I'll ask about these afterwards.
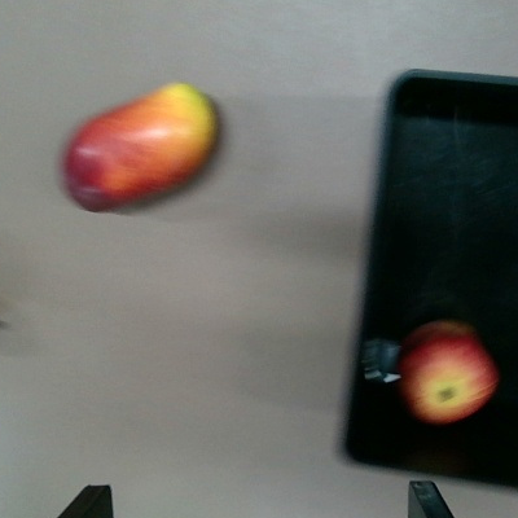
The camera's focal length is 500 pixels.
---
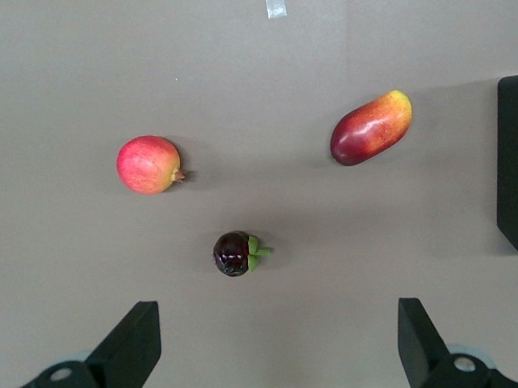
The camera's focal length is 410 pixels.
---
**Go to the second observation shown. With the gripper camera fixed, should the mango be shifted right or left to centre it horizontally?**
left

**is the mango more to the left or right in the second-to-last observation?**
left

